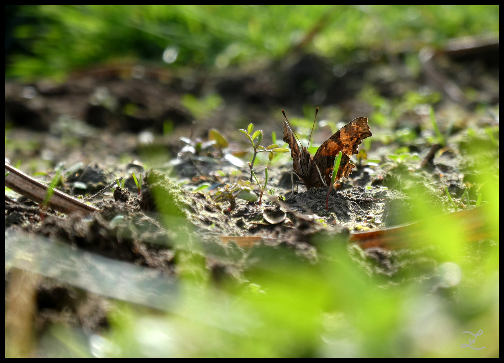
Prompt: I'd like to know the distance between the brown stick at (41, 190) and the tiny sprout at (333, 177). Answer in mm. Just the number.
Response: 92

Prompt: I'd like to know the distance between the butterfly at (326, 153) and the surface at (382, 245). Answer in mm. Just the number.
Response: 44

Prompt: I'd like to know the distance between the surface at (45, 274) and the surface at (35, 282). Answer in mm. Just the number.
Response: 3

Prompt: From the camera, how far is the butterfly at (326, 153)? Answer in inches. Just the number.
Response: 8.0

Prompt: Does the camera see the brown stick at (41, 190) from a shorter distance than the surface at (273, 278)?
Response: no

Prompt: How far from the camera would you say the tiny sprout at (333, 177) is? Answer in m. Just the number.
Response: 0.194

